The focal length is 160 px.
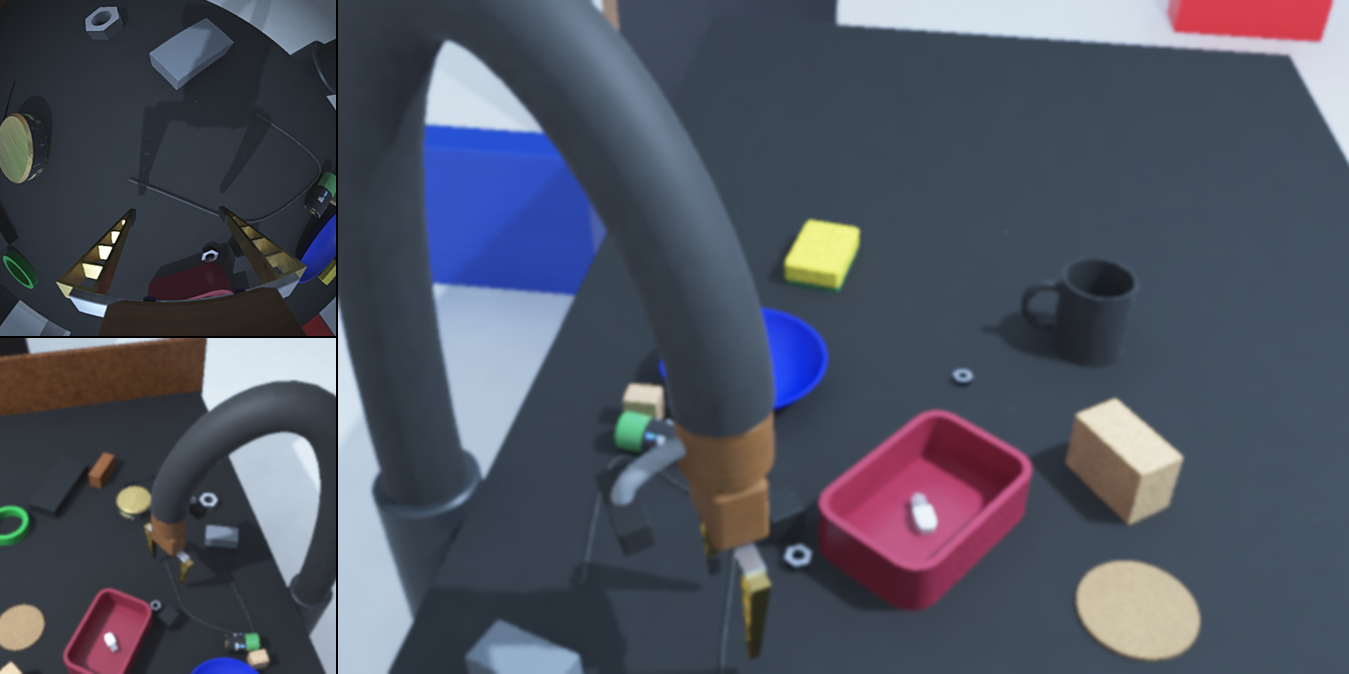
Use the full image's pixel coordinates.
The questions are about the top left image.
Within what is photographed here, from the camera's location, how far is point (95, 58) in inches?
5.39

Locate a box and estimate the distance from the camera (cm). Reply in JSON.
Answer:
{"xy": [189, 52], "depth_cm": 11.3}

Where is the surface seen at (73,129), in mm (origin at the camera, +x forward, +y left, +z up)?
(153, 105, 42)

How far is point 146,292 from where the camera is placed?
0.658 ft

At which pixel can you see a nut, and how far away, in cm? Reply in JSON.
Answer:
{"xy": [209, 256], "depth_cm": 18.1}

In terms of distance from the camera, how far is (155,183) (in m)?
0.16

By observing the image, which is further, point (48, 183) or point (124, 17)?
point (48, 183)

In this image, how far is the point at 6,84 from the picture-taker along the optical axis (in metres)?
0.13

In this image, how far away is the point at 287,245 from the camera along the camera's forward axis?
18.7cm

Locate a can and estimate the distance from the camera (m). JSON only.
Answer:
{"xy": [21, 147], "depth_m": 0.121}

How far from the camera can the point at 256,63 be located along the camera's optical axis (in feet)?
0.45

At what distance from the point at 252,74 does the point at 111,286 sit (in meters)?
0.36

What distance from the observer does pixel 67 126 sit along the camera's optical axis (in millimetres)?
152

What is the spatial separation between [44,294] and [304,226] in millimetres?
574

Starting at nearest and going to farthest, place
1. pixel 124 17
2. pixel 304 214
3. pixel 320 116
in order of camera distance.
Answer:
pixel 124 17 < pixel 320 116 < pixel 304 214

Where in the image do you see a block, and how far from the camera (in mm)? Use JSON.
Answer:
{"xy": [237, 258], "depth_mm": 150}

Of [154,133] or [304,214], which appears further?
[304,214]

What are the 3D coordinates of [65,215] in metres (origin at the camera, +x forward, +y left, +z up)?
(0.173, 0.135, -0.063)

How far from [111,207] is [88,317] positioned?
1.144 feet

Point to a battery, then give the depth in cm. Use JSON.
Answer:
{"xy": [322, 194], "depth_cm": 14.4}

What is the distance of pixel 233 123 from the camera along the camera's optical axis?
0.15m

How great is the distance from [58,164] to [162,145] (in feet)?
0.42
